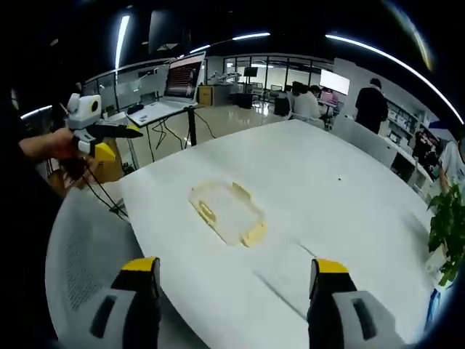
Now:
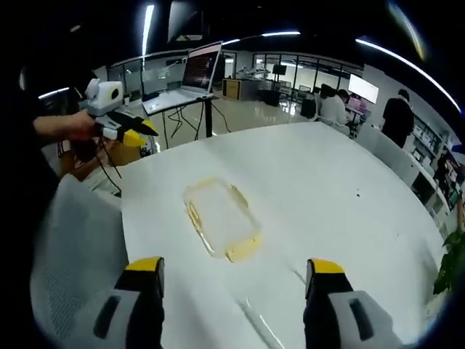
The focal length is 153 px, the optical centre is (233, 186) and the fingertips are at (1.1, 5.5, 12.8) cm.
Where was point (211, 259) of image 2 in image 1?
[227, 247]
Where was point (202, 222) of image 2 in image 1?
[216, 217]
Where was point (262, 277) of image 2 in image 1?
[275, 254]
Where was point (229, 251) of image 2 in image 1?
[245, 238]
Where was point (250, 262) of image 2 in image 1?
[262, 244]
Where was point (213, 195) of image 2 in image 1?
[218, 194]
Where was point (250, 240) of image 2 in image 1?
[259, 226]
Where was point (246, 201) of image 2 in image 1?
[249, 194]
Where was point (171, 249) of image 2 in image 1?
[189, 244]
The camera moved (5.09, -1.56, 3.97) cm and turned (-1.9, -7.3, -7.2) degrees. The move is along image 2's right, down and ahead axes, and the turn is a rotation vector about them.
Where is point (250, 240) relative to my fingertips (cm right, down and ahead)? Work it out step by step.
Match in image 1: (259, 226)
Lens distortion: small
Corrected for the turn = (259, 226) rotated by (1.9, 7.3, 7.2) degrees = (274, 226)
Shift in x = 274 − 250 = 24 px
Pixels from centre = 274 − 233 = 41 px
Depth = (focal length × move right − pixels from centre × move ahead) ÷ shift = (153 × 5.09 − 41 × 3.97) ÷ 24 = (778.77 − 162.77) ÷ 24 = 616 ÷ 24 = 25.7 cm
Right of the camera ≈ 3.0 cm
Down from the camera ≈ 9.6 cm
From the fingertips = (right, down, depth) − fingertips = (3.0, 9.6, 25.7) − (1.1, 5.5, 12.8) = (1.9, 4.1, 12.9) cm
Between the fingers? no
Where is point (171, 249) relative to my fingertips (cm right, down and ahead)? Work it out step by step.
Match in image 1: (189, 244)
Lens distortion: too large to triangulate
Depth ≈ 24.0 cm
Right of the camera ≈ -11.1 cm
Down from the camera ≈ 11.3 cm
From the fingertips = (right, down, depth) − fingertips = (-11.1, 11.3, 24.0) − (1.1, 5.5, 12.8) = (-12.2, 5.8, 11.2) cm
Between the fingers? no
